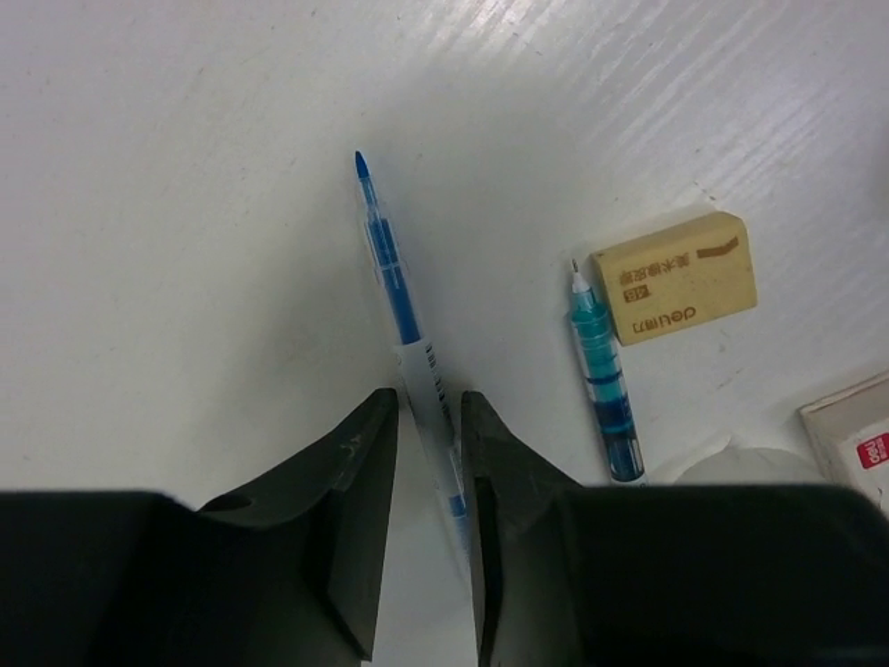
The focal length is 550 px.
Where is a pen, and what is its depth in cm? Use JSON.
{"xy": [593, 336], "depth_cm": 13.2}
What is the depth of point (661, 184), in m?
0.124
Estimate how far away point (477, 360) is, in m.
0.143
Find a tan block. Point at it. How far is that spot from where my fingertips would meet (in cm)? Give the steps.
Where the fingertips would meet: at (426, 400), depth ≈ 14.9 cm
Tan block: at (684, 277), depth ≈ 12.1 cm
Ahead = object depth - fingertip depth = 12.1 - 14.9 = -2.8 cm
Right of the fingertips ≈ 5.9 cm
Down from the fingertips ≈ -3.1 cm
Distance = √(ahead² + right² + down²) = √((-2.8)² + 5.9² + (-3.1)²) = 7.2 cm
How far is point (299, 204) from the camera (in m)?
0.128
